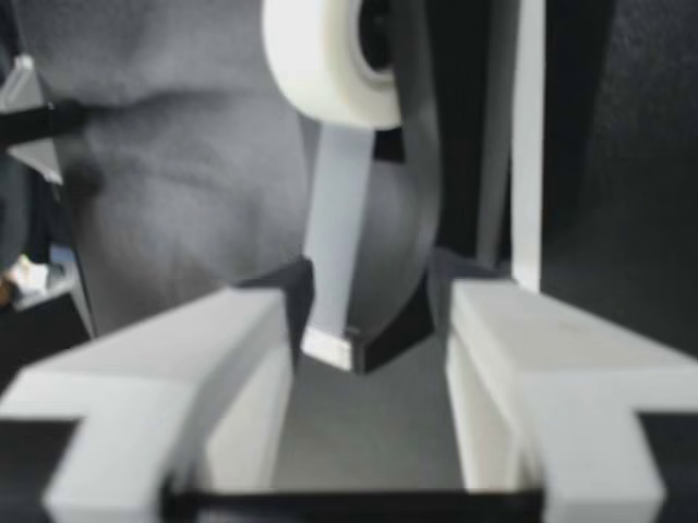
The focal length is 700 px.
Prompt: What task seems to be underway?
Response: Grasping tape from a dispenser.

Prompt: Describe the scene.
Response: A gripper with two white and black fingers reaches toward a dark tape dispenser holding a roll of whitish tape. A strip of tape runs from the roll down to the end of the dispenser, between the fingertips. The surface underneath is dark grey, with a few partly visible objects at the left edge.

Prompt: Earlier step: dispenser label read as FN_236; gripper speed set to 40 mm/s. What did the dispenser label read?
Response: The dispenser label read FN_236.

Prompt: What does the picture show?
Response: A gripper's two fingers are positioned around the end of a dark tape dispenser with a roll of pale tape on a dark surface.

Prompt: Is the tape roll seen at (328, 59) farther from the camera than the surface at (385, 146), or is it the other way around?
Response: The surface at (385, 146)

